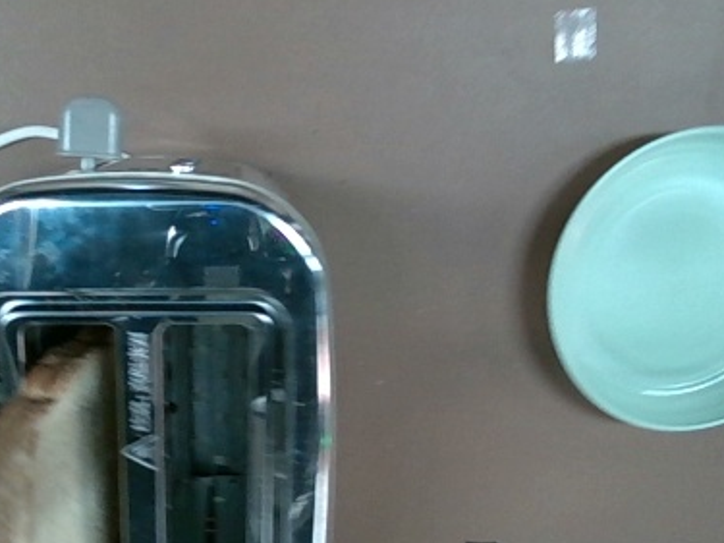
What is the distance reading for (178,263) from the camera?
275 mm

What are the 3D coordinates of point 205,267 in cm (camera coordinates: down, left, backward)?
(-0.1, 5.9, -27.7)

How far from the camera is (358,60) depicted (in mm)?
454

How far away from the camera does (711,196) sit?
1.652 ft

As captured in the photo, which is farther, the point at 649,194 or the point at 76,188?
the point at 649,194

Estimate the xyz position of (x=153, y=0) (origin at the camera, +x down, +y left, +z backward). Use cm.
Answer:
(-15.7, 12.1, -42.6)

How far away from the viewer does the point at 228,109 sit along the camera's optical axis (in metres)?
0.446

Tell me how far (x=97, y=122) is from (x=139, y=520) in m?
0.169

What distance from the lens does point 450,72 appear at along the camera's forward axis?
1.530ft

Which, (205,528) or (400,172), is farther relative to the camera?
(400,172)

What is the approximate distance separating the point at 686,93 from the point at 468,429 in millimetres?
259

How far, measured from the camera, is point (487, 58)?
469 mm

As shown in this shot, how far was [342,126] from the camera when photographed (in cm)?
46.0

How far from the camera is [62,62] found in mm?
423

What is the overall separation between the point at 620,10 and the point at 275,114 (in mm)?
223

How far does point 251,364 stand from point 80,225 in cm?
8.5

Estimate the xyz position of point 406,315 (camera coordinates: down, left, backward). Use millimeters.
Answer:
(29, -28, -491)

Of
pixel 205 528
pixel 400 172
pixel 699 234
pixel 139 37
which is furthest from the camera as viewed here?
pixel 699 234

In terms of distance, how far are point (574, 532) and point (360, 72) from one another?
0.353m

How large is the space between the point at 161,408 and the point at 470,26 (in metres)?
0.304

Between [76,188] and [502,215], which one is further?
[502,215]

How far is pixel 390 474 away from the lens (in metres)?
0.511

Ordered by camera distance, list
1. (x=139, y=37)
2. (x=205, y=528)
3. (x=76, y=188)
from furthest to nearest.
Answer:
(x=139, y=37)
(x=205, y=528)
(x=76, y=188)
